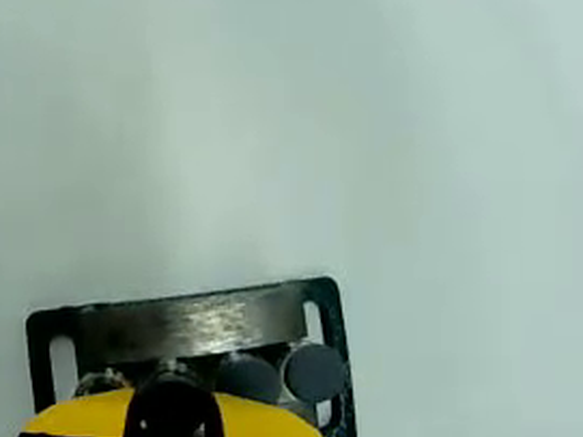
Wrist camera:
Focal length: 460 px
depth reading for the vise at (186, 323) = 15.1 cm.
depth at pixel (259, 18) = 24.1 cm.
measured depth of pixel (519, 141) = 27.7 cm.
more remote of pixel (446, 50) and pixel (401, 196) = Pixel (446, 50).
